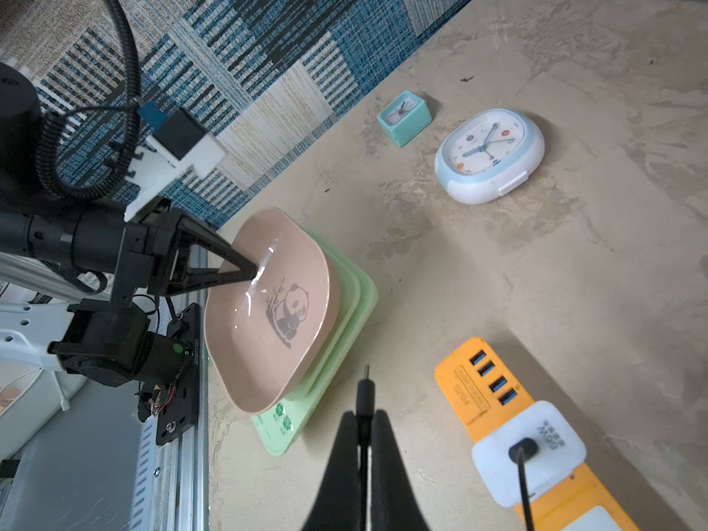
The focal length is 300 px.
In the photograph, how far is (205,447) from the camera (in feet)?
1.262

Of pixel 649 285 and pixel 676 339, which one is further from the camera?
pixel 649 285

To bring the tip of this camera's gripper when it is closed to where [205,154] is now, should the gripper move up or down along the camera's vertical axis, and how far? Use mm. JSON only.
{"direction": "up", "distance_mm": 134}

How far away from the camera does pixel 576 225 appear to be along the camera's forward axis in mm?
259

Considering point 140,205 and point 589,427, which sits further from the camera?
point 140,205

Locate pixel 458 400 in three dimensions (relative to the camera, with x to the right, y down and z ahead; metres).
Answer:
(0.079, 0.095, 0.222)

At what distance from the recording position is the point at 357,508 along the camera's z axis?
63 mm

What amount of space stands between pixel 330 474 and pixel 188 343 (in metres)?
0.488

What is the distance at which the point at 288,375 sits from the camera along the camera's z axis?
0.281 meters

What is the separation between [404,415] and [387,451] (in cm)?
21.2

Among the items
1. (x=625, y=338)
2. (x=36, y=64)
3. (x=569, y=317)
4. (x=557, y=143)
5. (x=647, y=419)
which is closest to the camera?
(x=647, y=419)

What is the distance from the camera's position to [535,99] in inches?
13.60

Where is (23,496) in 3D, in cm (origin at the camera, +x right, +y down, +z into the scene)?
(-58.2, 38.1, 55.7)

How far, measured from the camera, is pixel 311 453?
30.0 centimetres

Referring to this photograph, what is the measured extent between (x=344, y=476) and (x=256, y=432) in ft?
1.077

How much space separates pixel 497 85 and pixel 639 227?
255 mm

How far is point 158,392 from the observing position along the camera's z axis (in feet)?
1.490

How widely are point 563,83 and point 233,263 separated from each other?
41.1 cm

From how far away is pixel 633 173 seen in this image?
252 millimetres

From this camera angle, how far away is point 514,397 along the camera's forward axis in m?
0.206

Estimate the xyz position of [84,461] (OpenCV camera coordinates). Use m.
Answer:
(-0.436, 0.296, 0.507)

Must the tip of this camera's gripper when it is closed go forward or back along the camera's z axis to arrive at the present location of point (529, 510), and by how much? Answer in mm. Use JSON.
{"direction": "forward", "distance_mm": 40}

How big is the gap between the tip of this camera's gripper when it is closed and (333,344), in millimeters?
166

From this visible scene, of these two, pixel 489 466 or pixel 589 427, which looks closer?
pixel 489 466

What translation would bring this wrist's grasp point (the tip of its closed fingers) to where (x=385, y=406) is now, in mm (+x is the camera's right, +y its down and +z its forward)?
(25, 74, 186)

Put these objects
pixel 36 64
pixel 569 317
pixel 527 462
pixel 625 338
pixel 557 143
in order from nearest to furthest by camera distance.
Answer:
pixel 527 462 < pixel 625 338 < pixel 569 317 < pixel 557 143 < pixel 36 64

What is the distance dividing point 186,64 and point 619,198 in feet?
2.057
